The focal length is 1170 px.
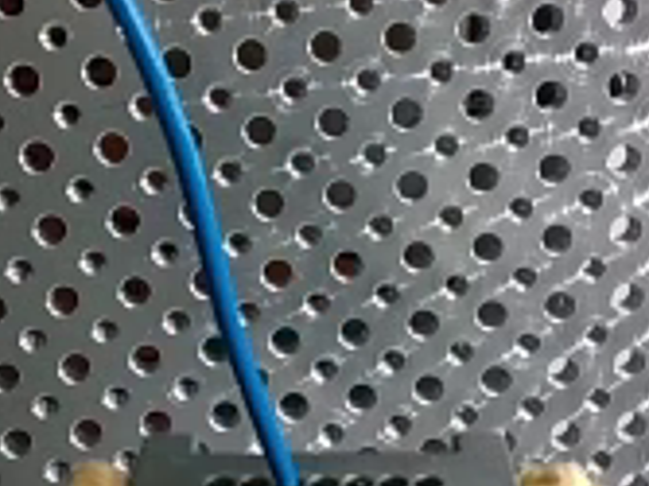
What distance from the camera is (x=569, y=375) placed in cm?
33.2

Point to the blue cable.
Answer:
(172, 130)

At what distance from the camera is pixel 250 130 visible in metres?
0.32

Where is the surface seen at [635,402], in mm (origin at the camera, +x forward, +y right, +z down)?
(333, 89, 46)

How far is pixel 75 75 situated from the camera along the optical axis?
0.989 ft

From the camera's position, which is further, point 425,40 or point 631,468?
point 631,468

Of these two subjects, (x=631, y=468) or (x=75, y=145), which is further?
(x=631, y=468)

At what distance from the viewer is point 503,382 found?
33.2cm

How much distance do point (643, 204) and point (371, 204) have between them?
0.07m

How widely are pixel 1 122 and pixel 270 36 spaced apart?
7.4 cm

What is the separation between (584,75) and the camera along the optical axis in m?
0.31

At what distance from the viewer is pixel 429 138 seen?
312 mm

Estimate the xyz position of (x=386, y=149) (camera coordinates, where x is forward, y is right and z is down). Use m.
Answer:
(0.313, 0.016, -0.025)

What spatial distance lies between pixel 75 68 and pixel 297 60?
0.185ft

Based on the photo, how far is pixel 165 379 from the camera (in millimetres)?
319

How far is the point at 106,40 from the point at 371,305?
0.321ft

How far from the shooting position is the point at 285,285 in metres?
0.32
